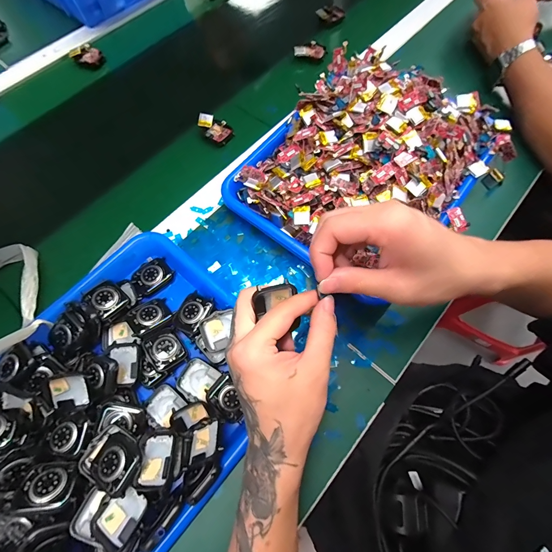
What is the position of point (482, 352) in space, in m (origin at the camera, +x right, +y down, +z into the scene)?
(0.681, 0.252, 0.964)

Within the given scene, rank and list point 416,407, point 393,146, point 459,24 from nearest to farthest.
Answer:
1. point 393,146
2. point 416,407
3. point 459,24

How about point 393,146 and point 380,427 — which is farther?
point 380,427

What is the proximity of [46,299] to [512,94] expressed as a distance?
2.296ft

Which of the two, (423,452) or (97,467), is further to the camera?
(423,452)

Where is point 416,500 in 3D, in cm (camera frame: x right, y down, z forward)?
(15.7, 25.1, 32.6)

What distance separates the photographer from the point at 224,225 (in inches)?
15.07

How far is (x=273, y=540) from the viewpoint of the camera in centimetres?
19.8

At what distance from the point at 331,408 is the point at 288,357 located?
5.30 inches

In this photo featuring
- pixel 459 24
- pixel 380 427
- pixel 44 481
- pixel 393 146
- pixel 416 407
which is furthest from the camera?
pixel 459 24

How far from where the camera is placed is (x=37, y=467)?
251 mm

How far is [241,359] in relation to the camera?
0.195 metres

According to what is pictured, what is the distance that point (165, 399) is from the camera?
0.302 metres

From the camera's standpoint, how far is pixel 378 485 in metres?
0.343

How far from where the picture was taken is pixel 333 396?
308 mm

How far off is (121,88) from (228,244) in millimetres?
842

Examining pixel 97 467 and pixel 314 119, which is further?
pixel 314 119

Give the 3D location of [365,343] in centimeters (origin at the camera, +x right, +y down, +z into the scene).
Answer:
(10.1, 7.6, 32.9)

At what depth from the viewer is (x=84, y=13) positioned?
513 millimetres

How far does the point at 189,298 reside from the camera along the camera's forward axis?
1.077ft

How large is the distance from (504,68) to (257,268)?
46.5 cm

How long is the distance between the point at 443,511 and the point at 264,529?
222mm

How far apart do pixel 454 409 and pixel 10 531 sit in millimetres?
459
